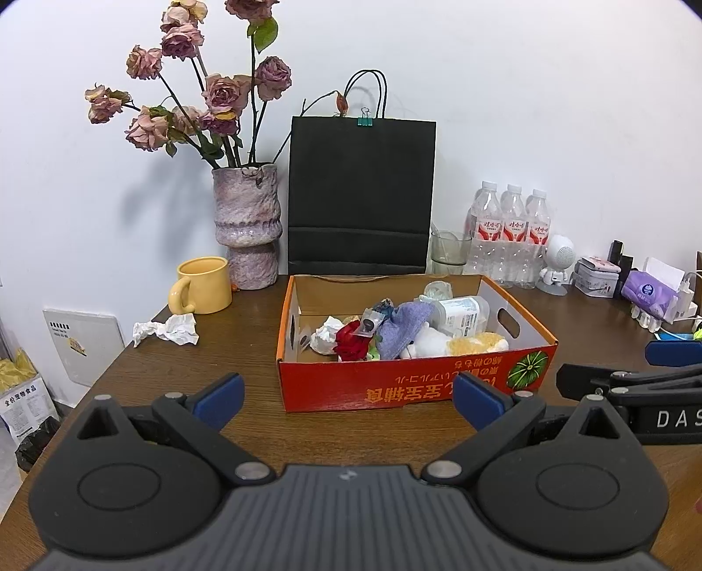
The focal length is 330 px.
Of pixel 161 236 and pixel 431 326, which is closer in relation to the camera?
pixel 431 326

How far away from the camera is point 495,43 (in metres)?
0.492

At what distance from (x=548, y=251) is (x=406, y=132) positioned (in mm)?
414

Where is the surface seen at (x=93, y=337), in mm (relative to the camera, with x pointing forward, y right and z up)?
(821, -831, -141)

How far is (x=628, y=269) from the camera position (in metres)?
0.603

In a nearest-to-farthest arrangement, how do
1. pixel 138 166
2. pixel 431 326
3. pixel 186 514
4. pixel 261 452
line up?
pixel 186 514 < pixel 261 452 < pixel 431 326 < pixel 138 166

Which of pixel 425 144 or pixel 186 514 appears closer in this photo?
pixel 186 514

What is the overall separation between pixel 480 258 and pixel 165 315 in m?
0.632

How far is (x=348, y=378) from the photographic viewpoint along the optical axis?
317 millimetres

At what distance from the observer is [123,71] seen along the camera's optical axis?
516 mm

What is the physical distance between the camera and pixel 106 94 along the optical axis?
37.0 centimetres

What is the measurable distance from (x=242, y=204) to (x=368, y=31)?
1.431 ft

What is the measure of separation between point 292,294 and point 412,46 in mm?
544

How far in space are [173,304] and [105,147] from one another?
21.01 inches

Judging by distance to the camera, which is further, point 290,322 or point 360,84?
point 360,84

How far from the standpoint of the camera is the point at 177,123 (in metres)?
0.476

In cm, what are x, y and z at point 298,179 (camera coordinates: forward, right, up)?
(53.8, -8.8, 19.8)

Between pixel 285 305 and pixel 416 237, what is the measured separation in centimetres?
27.8

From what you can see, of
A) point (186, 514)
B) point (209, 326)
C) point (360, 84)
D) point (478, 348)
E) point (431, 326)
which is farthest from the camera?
point (360, 84)

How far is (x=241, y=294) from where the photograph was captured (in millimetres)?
610

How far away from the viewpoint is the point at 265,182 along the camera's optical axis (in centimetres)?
54.9

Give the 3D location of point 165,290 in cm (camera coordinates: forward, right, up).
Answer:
(75.3, -47.5, 1.2)

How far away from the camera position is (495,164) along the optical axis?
2.001 feet
